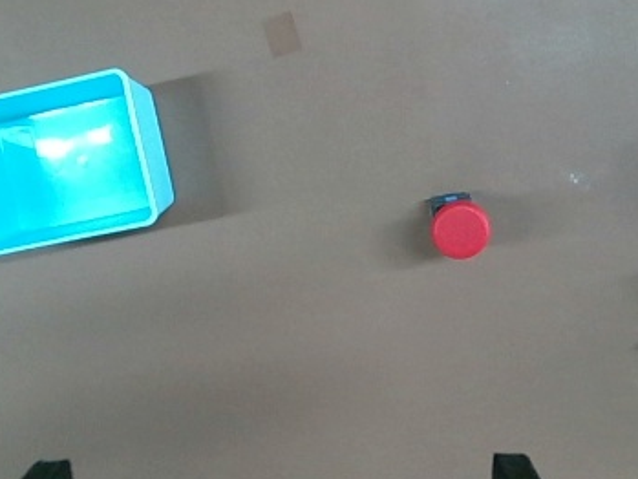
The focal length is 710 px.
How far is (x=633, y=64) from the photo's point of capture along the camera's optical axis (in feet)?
1.68

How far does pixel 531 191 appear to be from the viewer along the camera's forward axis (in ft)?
1.74

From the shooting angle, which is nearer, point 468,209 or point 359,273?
point 468,209

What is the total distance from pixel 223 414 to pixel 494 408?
215mm

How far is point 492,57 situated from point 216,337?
11.94 inches

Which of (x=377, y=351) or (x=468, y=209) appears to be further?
(x=377, y=351)

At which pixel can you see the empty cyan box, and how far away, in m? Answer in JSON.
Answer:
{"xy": [50, 161], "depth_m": 0.559}

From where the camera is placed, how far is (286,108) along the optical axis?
1.761 ft

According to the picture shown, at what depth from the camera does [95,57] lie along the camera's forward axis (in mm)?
543

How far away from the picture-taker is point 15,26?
544 mm

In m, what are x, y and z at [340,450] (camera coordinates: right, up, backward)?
(0.018, -0.169, -0.575)

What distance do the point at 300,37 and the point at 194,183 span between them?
13.9 centimetres

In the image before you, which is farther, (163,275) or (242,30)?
(163,275)

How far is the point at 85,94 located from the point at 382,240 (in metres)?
0.25

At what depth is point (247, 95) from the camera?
538mm

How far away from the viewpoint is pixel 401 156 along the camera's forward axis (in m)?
0.54

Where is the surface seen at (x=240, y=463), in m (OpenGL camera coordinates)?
(-0.063, -0.181, -0.584)

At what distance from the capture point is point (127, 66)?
0.54m

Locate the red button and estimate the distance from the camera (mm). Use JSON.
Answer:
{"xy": [459, 229], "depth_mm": 470}
